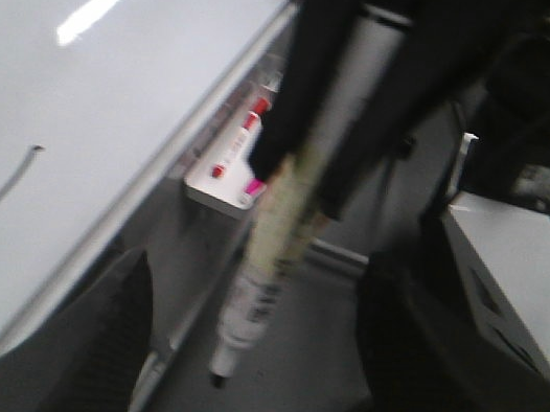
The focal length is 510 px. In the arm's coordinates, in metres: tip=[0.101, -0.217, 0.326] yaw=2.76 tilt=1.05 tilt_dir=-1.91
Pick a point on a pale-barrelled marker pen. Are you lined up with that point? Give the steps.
Pale-barrelled marker pen: at (264, 277)
Going straight down, the gripper lands at: (261, 348)
Gap right in the picture ≈ 0.001 m
Gap up in the picture ≈ 0.013 m
Picture right, in the arm's axes = (cos(yaw), sin(yaw)) = (cos(2.76), sin(2.76)) = (-0.928, 0.372)
Picture up, in the arm's axes = (-sin(yaw), cos(yaw)) = (-0.372, -0.928)
Move = gap right * picture right + gap up * picture up = 0.001 * (-0.928, 0.372) + 0.013 * (-0.372, -0.928) = (-0.006, -0.012) m
Target = tip + move = (0.101, -0.217) + (-0.006, -0.012) = (0.095, -0.229) m
Distance to move = sqrt((-0.006)^2 + (-0.012)^2) = 0.013 m
Lined up (within 0.02 m)? 0.013 < 0.02, so yes
